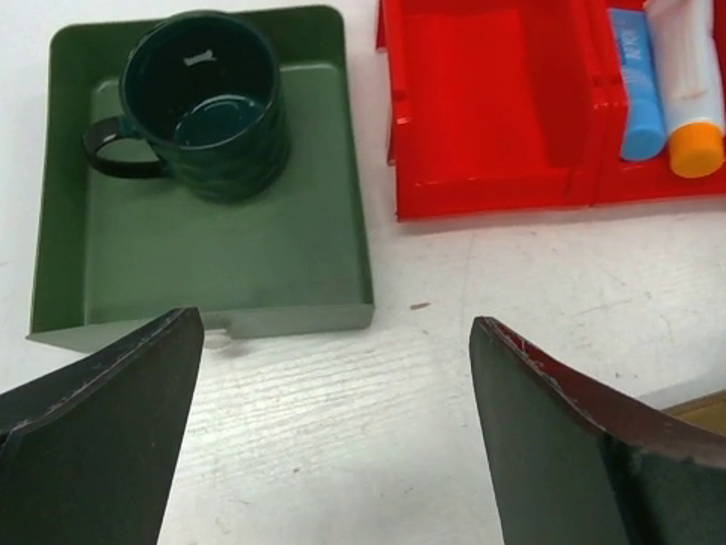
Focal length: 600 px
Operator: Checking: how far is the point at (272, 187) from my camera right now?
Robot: Approximately 0.392 metres
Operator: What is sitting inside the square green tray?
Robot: A dark green mug is sitting inside the green tray.
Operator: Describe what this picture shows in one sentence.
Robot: A gripper's two dark fingers reach over a worn white surface holding a green tray with a dark green mug in it and red bins, one of which contains a blue tube and a white tube with an orange cap.
